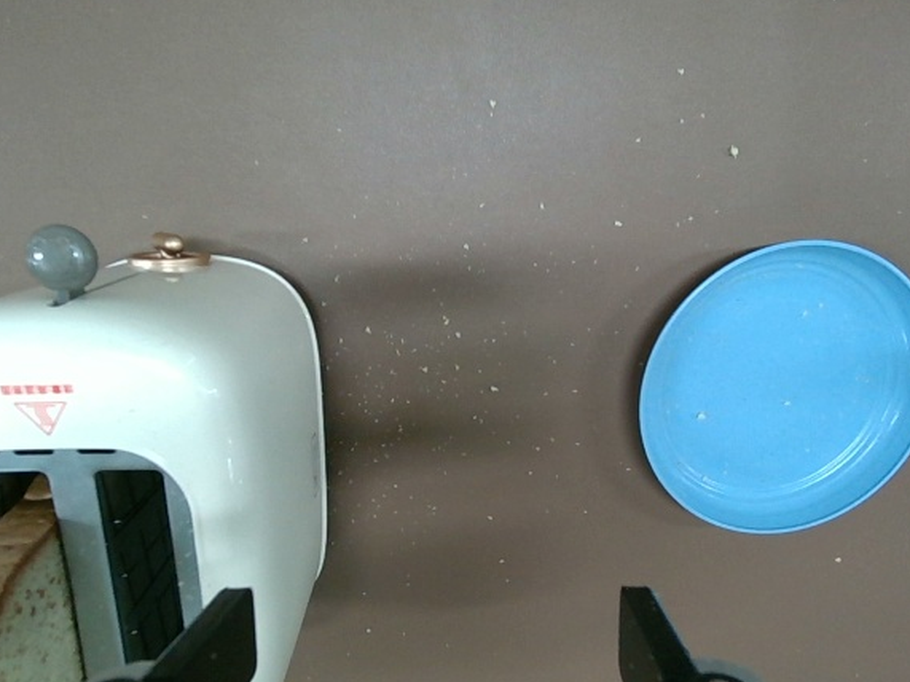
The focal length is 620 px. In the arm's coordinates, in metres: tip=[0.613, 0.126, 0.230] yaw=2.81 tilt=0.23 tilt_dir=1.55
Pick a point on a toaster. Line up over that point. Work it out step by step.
Toaster: pixel (152, 384)
Going straight down, the gripper lands at: (434, 354)
Error right in the picture ≈ -0.099 m
Error up in the picture ≈ 0.039 m (measured parallel to the ground, though from here the point appears below the landing spot)
Picture right, in the arm's axes = (cos(yaw), sin(yaw)) = (cos(2.81), sin(2.81)) = (-0.946, 0.326)
Picture up, in the arm's axes = (-sin(yaw), cos(yaw)) = (-0.326, -0.946)
Move = error right × picture right + error up × picture up = -0.099 × (-0.946, 0.326) + 0.039 × (-0.326, -0.946) = (0.081, -0.069) m
Target = tip + move = (0.613, 0.126) + (0.081, -0.069) = (0.694, 0.057) m
Distance to move = √(0.081² + (-0.069)²) = 0.106 m
Already lined up (within 0.02 m)? 0.106 ≥ 0.02, so no
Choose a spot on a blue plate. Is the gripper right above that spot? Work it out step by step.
Blue plate: pixel (794, 372)
Going straight down, the gripper lands at: (434, 354)
Error right in the picture ≈ 0.236 m
Error up in the picture ≈ -0.020 m
Picture right, in the arm's axes = (cos(yaw), sin(yaw)) = (cos(2.81), sin(2.81)) = (-0.946, 0.326)
Picture up, in the arm's axes = (-sin(yaw), cos(yaw)) = (-0.326, -0.946)
Move = error right × picture right + error up × picture up = 0.236 × (-0.946, 0.326) + (-0.020) × (-0.326, -0.946) = (-0.217, 0.096) m
Target = tip + move = (0.613, 0.126) + (-0.217, 0.096) = (0.396, 0.222) m
Distance to move = √((-0.217)² + 0.096²) = 0.237 m
Lined up (within 0.02 m)? 0.237 ≥ 0.02, so no
